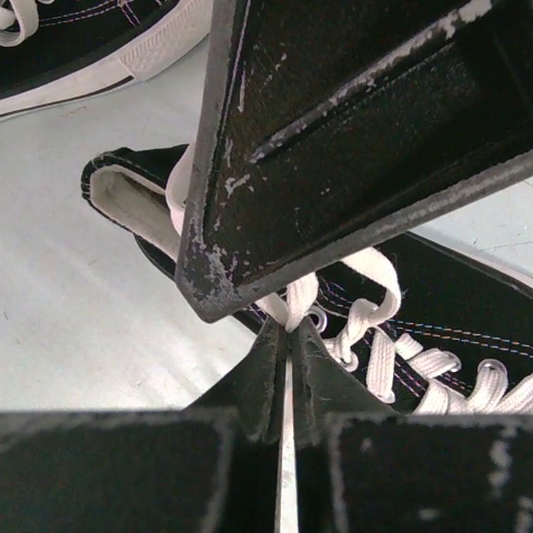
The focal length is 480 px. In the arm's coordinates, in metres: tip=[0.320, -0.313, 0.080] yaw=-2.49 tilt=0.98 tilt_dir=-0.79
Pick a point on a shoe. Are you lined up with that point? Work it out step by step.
Shoe: at (515, 339)
Where the gripper would land if lowered vertically: (321, 318)
Gap right in the picture ≈ 0.074 m
Gap up in the picture ≈ -0.006 m
Picture right, in the arm's axes = (cos(yaw), sin(yaw)) = (cos(-2.49), sin(-2.49)) = (-0.795, -0.606)
Picture up, in the arm's axes = (-sin(yaw), cos(yaw)) = (0.606, -0.795)
Move = gap right × picture right + gap up × picture up = 0.074 × (-0.795, -0.606) + (-0.006) × (0.606, -0.795) = (-0.062, -0.040) m
Goal = tip + move = (0.320, -0.313) + (-0.062, -0.040) = (0.258, -0.353) m
Distance to move = √((-0.062)² + (-0.040)²) = 0.074 m
Lined up (within 0.02 m)? 0.074 ≥ 0.02, so no
